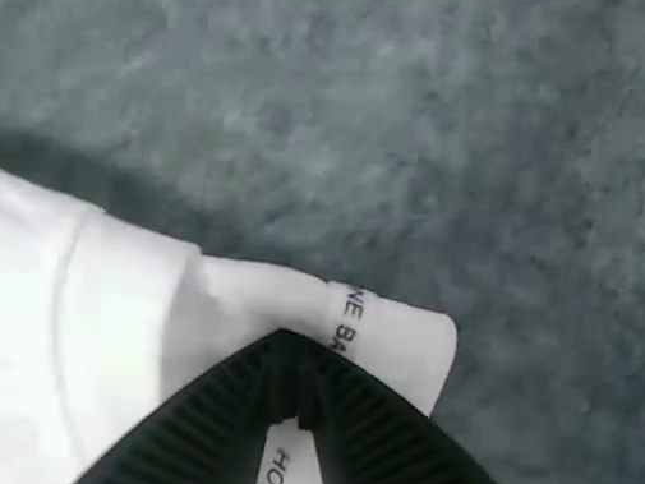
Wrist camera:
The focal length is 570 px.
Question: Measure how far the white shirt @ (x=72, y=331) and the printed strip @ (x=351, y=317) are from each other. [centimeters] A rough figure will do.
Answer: about 5 centimetres

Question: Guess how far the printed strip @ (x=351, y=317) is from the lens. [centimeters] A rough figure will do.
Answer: about 12 centimetres

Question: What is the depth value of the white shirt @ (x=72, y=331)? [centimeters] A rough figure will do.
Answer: about 10 centimetres

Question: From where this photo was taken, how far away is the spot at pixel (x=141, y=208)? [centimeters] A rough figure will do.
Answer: about 11 centimetres

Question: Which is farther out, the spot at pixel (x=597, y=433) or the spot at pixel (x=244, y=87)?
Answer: the spot at pixel (x=597, y=433)

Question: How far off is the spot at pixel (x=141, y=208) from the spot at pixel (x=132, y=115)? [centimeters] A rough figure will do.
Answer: about 2 centimetres

